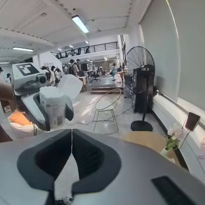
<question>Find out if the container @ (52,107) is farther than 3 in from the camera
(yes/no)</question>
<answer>yes</answer>
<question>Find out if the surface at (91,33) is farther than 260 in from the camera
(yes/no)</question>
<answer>no</answer>
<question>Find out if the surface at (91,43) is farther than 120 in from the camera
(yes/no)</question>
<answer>yes</answer>
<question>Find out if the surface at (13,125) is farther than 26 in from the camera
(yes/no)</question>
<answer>yes</answer>
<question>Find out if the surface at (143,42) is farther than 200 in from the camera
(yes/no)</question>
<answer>no</answer>
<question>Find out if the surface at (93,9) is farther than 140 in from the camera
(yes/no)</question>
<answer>no</answer>
